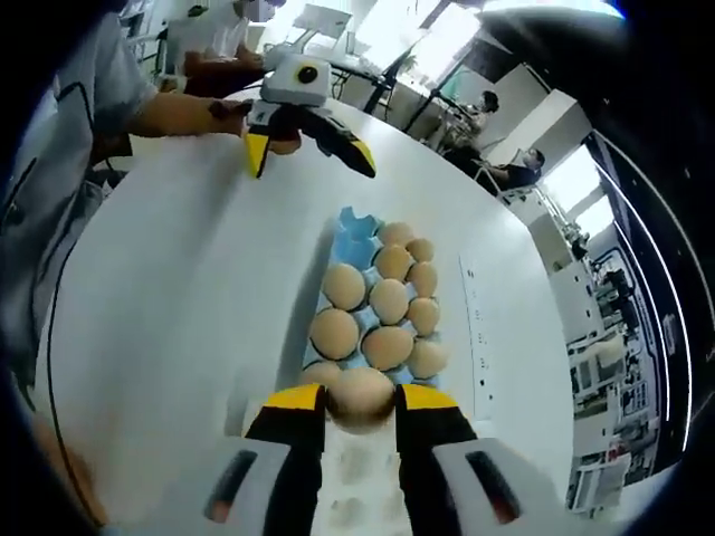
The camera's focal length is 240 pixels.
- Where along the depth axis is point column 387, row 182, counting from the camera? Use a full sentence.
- Judging by eye, point column 387, row 182 is 42.7 centimeters from the camera.
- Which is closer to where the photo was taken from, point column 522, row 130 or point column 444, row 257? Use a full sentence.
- Of point column 522, row 130 and point column 444, row 257, nearest the camera position is point column 444, row 257.
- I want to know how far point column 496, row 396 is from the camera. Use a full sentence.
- The camera is separated from point column 496, row 396 by 30.2 centimeters.
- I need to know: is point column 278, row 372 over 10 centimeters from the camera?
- Yes
